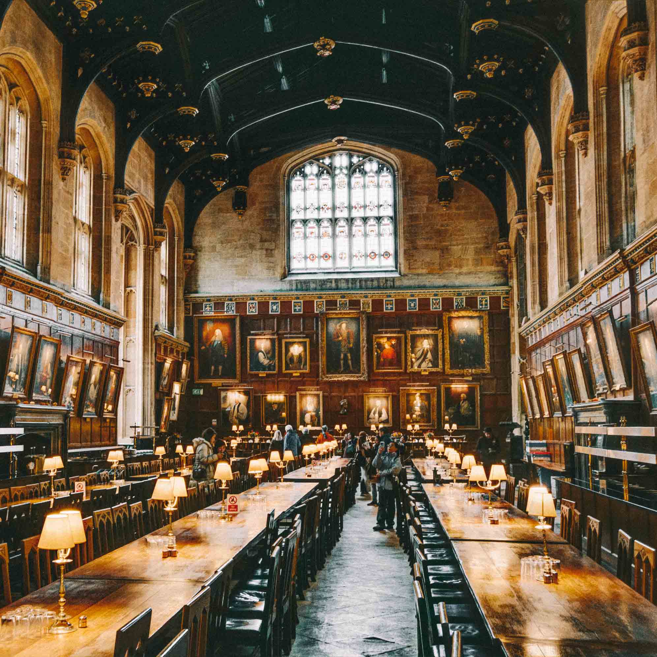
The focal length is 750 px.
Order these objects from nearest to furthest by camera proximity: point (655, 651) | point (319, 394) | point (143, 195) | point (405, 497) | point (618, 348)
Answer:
1. point (655, 651)
2. point (405, 497)
3. point (618, 348)
4. point (143, 195)
5. point (319, 394)

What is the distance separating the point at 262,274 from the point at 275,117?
16.7ft

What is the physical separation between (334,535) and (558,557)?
600cm

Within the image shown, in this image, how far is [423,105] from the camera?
846 inches

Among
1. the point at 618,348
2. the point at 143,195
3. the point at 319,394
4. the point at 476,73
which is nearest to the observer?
the point at 618,348

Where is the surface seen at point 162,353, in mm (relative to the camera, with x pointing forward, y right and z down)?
(22203, -4885, 748)

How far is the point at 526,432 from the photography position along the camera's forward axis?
1961cm

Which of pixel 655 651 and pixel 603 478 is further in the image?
pixel 603 478

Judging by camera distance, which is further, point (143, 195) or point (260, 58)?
point (143, 195)

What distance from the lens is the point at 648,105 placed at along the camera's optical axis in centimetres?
1073

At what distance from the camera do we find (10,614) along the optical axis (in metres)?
3.75

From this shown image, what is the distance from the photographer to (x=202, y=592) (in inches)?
135

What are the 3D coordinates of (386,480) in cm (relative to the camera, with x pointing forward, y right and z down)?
(1213, 94, 245)

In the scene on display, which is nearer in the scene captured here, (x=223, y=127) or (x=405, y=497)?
(x=405, y=497)

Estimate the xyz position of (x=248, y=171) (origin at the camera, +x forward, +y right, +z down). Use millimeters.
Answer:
(25625, -2723, -5346)

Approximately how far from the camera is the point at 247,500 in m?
8.79

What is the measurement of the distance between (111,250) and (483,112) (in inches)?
406

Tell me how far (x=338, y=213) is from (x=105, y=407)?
37.5 feet

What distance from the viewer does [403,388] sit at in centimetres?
2434

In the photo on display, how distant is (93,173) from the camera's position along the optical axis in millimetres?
17891

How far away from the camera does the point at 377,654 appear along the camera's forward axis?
579cm

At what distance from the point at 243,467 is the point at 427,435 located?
927 centimetres

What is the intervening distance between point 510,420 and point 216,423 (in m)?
9.44
